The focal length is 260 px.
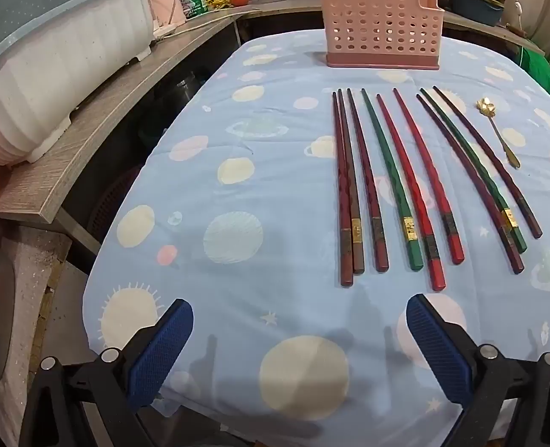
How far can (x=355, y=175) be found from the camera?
209 mm

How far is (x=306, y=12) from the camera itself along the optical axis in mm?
613

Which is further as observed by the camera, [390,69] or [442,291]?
[390,69]

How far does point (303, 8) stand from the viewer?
583 mm

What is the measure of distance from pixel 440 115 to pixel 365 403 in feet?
0.956

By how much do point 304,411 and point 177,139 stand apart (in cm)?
30.7

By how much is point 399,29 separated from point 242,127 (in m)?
0.273

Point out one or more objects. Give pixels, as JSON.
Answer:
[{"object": "white tub", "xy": [41, 85]}]

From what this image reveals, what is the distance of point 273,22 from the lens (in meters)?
0.691

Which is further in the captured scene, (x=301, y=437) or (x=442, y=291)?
(x=442, y=291)

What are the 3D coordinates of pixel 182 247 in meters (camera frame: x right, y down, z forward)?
(-0.075, 0.019, 0.201)

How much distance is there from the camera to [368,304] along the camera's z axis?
5.85 inches

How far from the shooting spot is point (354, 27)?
0.283m

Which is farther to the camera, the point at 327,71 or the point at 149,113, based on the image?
the point at 149,113

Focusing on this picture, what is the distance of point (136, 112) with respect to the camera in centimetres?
64.3

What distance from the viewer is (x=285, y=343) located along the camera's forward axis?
0.479 ft

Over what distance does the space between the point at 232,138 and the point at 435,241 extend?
0.730ft

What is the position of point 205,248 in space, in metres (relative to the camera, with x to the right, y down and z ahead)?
(-0.053, 0.019, 0.196)
